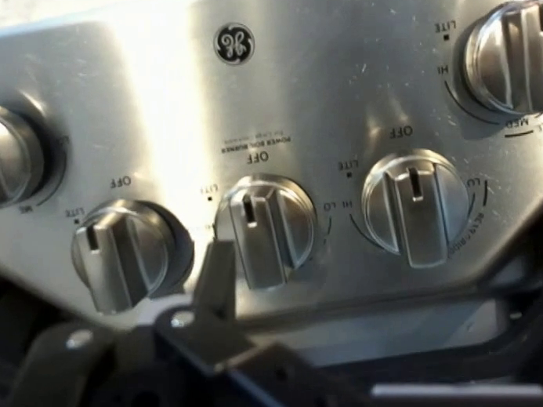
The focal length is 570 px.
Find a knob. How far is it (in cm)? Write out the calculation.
Pixel: (417, 204)
Edges: (388, 251), (440, 156)
Apparent size = sqrt((440 - 388)^2 + (251 - 156)^2) = 108 px
True size ≈ 4.3 cm
Depth = focal length * true size / apparent size = 570 * 4.3 / 108 = 22.7 cm
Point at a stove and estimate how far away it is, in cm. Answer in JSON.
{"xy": [364, 114], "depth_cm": 24.3}
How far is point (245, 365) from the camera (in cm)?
9.3
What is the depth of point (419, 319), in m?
0.300
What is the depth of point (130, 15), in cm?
23.6
